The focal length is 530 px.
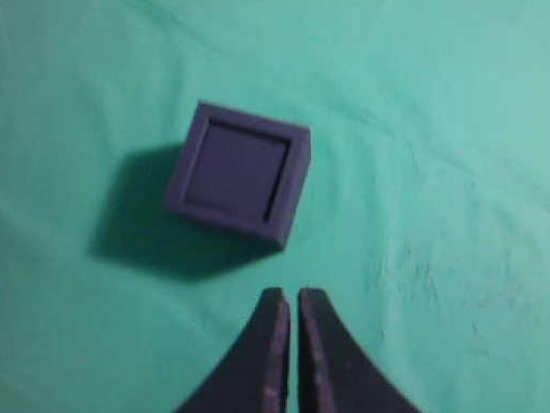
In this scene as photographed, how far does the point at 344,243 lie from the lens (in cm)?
42.2

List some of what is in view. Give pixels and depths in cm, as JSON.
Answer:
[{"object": "square inset", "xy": [237, 170], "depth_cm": 36.0}]

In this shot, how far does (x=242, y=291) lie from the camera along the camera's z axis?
0.42m

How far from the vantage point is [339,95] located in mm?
450

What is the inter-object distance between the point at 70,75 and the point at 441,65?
32.8 centimetres

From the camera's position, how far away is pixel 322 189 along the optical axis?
433 mm

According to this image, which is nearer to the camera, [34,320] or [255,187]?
[255,187]

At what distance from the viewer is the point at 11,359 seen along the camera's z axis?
1.401 feet

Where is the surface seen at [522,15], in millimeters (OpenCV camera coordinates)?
(215, -166, 448)

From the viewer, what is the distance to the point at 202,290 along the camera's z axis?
0.43 metres

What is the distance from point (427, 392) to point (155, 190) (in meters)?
0.26

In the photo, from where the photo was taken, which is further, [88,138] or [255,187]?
[88,138]

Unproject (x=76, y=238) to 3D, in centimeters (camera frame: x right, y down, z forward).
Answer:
(-16.2, 2.6, 44.4)

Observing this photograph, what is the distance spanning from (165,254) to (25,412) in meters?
0.15

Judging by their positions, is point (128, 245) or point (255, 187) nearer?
point (255, 187)

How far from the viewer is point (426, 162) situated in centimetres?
43.1

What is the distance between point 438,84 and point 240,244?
215 mm

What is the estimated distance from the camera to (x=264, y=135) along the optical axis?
363 millimetres
